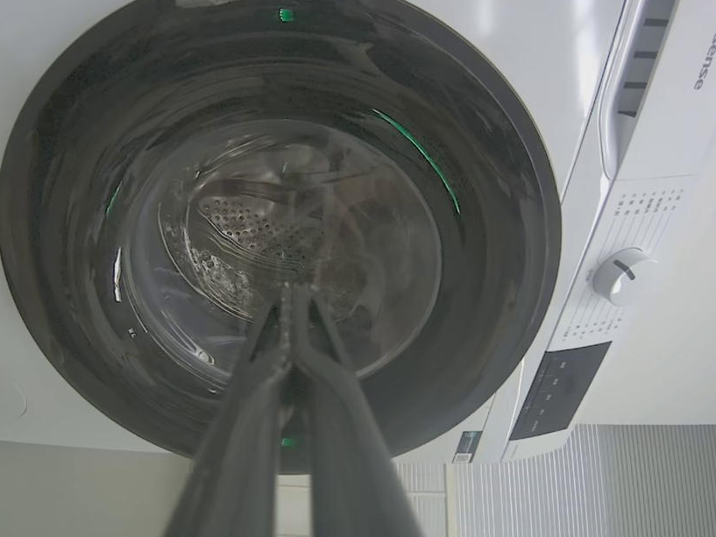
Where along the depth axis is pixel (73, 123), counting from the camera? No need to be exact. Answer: approx. 31 cm
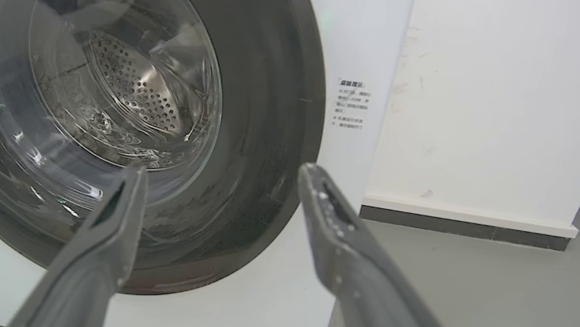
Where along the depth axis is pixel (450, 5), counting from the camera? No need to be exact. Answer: approx. 91 cm
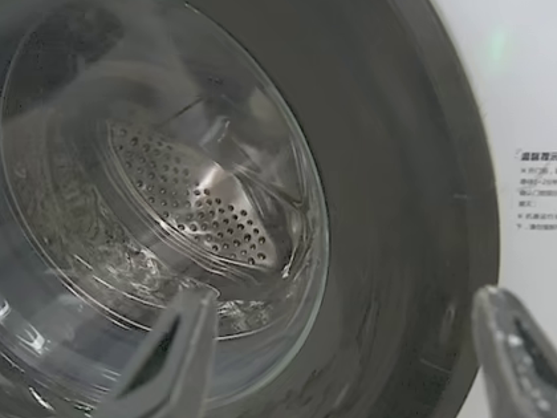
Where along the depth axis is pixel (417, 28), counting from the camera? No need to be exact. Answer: approx. 30 cm
